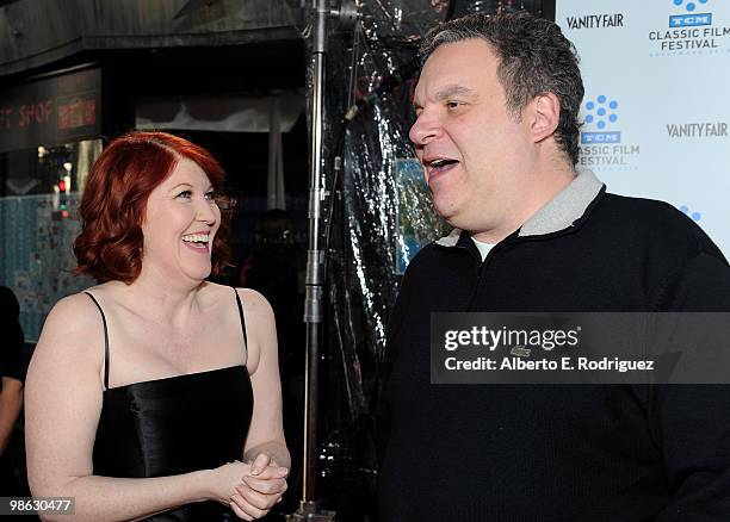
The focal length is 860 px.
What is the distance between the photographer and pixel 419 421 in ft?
5.20

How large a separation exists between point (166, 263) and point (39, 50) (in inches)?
131

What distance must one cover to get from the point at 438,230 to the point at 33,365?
62.2 inches

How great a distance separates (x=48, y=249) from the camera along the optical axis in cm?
488

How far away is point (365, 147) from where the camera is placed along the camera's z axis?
3.15 m

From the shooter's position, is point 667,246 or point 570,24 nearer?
point 667,246

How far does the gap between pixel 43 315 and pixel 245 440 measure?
321 cm

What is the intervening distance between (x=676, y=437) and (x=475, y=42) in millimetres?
819

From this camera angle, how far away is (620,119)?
2295mm

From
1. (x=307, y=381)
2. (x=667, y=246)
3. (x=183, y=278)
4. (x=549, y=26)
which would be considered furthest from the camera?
(x=307, y=381)

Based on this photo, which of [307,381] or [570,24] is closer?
[570,24]

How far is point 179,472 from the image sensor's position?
6.32ft

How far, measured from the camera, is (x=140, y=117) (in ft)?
17.2

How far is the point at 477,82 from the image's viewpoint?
1619 millimetres

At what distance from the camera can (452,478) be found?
1.50m

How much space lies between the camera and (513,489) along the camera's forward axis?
1.45m

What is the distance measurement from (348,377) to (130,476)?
4.50 feet

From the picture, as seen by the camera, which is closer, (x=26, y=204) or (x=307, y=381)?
(x=307, y=381)

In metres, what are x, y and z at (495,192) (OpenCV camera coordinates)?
(0.24, -0.13, 1.61)

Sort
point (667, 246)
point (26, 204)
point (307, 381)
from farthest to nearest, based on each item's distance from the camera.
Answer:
point (26, 204), point (307, 381), point (667, 246)

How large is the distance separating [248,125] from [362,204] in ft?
7.68

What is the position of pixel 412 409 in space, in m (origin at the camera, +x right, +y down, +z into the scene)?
(0.09, 0.28, 1.61)

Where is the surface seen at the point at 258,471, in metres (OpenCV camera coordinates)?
(-0.22, 0.44, 1.80)
